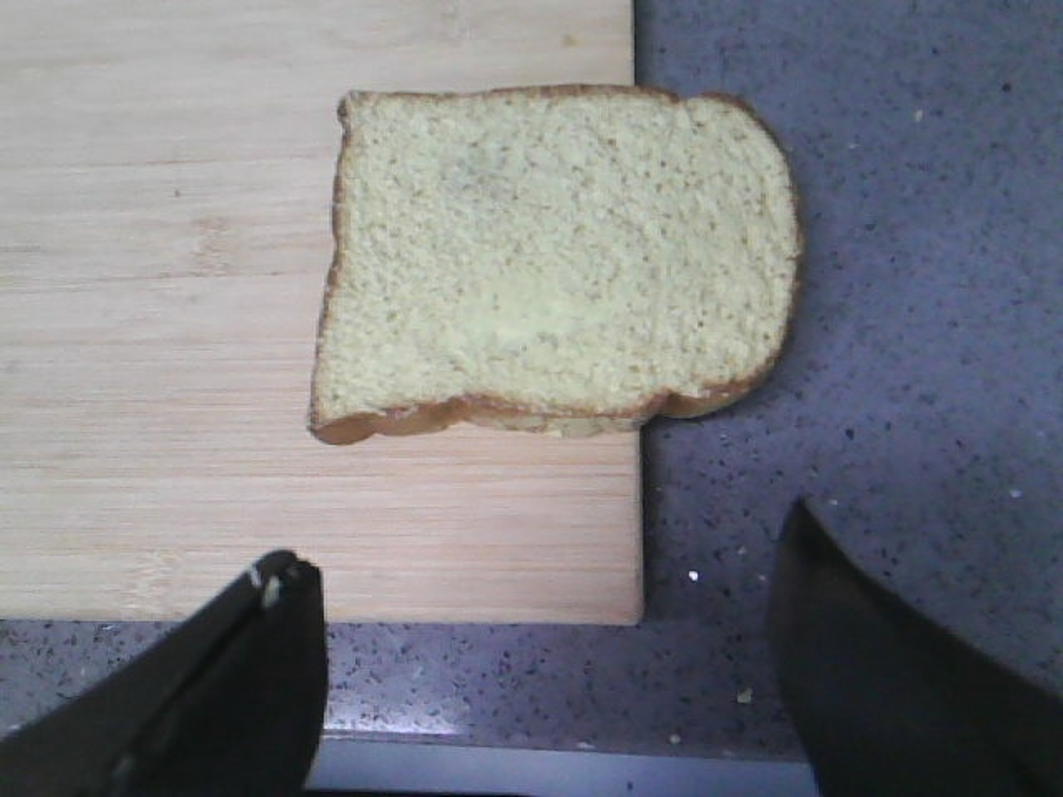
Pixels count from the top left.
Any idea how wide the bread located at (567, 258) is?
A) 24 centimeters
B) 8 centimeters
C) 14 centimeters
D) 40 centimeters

C

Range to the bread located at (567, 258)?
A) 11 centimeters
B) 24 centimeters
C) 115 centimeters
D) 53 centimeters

B

